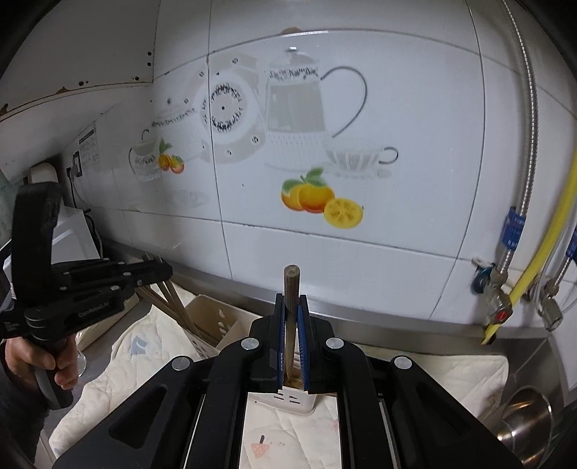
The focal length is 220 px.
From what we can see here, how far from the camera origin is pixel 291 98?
8.00 inches

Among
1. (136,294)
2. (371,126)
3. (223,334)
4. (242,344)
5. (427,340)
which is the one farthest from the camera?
(136,294)

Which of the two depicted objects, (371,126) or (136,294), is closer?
(371,126)

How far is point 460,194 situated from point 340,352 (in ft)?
0.73

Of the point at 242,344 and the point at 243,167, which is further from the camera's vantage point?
the point at 243,167

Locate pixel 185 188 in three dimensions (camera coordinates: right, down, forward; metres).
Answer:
(-0.162, -0.091, 0.317)

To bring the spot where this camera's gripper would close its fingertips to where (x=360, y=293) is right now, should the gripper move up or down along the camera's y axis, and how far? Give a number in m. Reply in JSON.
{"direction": "down", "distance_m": 0.031}

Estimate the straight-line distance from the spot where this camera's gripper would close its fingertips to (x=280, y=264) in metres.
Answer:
0.19

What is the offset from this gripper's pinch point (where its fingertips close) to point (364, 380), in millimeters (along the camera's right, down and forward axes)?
(22, 3, -75)

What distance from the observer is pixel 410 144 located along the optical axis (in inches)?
7.23

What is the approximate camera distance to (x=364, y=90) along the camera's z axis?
0.17 m

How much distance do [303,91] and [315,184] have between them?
10.9 cm

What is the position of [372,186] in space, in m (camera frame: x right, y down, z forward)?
(0.091, -0.063, 0.221)

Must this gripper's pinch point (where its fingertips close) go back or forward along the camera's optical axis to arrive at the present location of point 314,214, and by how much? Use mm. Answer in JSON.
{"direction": "forward", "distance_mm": 134}

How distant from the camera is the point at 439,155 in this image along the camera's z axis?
176 millimetres

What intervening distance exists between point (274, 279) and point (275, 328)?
0.821 feet

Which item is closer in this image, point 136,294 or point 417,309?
point 417,309

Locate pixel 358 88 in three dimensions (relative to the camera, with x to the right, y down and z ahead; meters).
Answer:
(0.071, -0.157, 0.174)

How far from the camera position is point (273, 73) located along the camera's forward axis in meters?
0.19

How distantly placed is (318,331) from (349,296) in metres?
0.23

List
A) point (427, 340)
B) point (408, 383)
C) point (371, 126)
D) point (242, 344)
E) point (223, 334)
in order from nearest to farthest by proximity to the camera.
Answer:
point (408, 383)
point (242, 344)
point (371, 126)
point (427, 340)
point (223, 334)

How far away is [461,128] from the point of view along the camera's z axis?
0.15 metres

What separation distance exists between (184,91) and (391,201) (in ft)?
1.03

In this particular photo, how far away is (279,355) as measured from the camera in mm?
73

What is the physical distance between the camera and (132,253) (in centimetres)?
45.9

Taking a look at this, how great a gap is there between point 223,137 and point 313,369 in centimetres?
27.6

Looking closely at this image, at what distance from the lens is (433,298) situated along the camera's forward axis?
0.829 feet
